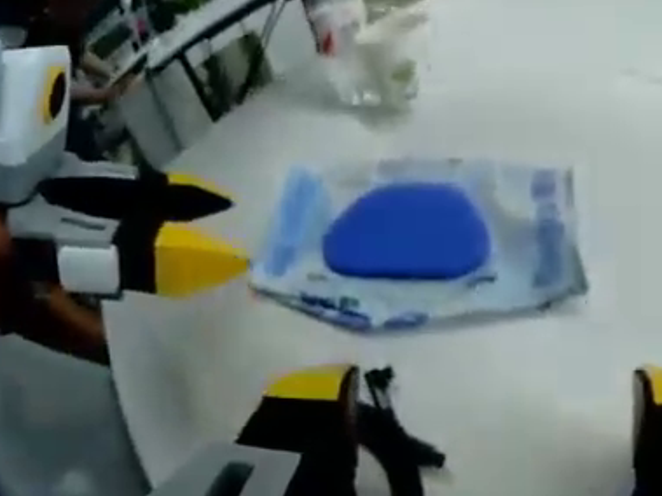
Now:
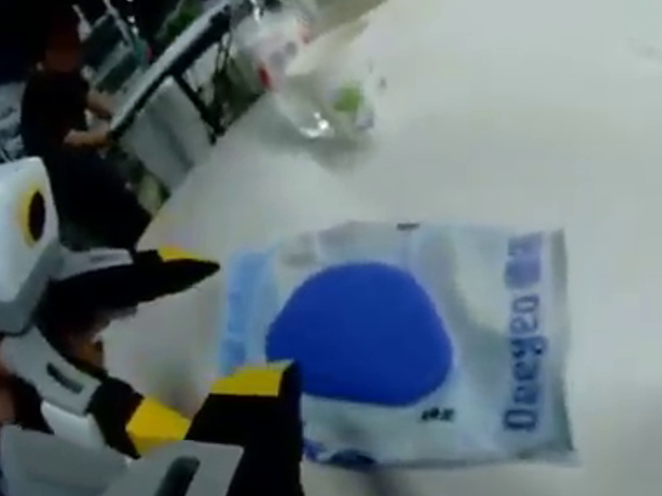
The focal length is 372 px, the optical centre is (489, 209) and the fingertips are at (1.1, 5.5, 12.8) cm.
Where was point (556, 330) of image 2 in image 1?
[569, 223]
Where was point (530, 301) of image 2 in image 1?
[550, 207]
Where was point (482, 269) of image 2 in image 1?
[514, 188]
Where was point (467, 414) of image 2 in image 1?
[503, 281]
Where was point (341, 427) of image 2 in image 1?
[393, 299]
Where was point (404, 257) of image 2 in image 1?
[449, 180]
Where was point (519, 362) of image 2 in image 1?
[544, 244]
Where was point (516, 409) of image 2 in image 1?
[542, 273]
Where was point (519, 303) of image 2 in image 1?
[542, 208]
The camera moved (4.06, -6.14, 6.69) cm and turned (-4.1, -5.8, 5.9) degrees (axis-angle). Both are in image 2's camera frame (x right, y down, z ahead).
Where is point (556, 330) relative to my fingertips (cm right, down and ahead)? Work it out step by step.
Same point in image 1: (569, 223)
Lens distortion: small
Corrected for the turn = (569, 223) rotated by (4.1, 5.8, -5.9) degrees = (609, 186)
Disparity in y = 186 - 330 = -144 px
Pixels from centre = 186 - 209 = -23 px
Depth = (focal length × move down - pixels from centre × move ahead) / disparity = (372 × (-6.14) - (-23) × 6.69) / (-144) = (-2284.08 - (-153.87)) / (-144) = -2130.21 / (-144) = 14.8 cm
Right of the camera ≈ 2.8 cm
Down from the camera ≈ 5.1 cm
From the fingertips = (right, down, depth) - fingertips = (2.8, 5.1, 14.8) - (1.1, 5.5, 12.8) = (1.7, -0.4, 2.0) cm
If I closed now, would that point be between the fingertips? no
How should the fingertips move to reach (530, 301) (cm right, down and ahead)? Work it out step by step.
Same point in image 1: (550, 207)
Lens distortion: small
Corrected for the turn = (550, 207) rotated by (4.1, 5.8, -5.9) degrees = (588, 172)
Disparity in y = 172 - 301 = -129 px
Pixels from centre = 172 - 209 = -37 px
Depth = (focal length × move down - pixels from centre × move ahead) / disparity = (372 × (-6.14) - (-37) × 6.69) / (-129) = (-2284.08 - (-247.53)) / (-129) = -2036.55 / (-129) = 15.8 cm
Right of the camera = (x - centre x) × depth / focal length = (530 - 489) × 15.8 / 372 = 1.7 cm
Down from the camera = (y - centre y) × depth / focal length = (301 - 209) × 15.8 / 372 = 3.9 cm
From the fingertips = (right, down, depth) - fingertips = (1.7, 3.9, 15.8) - (1.1, 5.5, 12.8) = (0.6, -1.6, 3.0) cm
If I closed now, would that point be between the fingertips? no
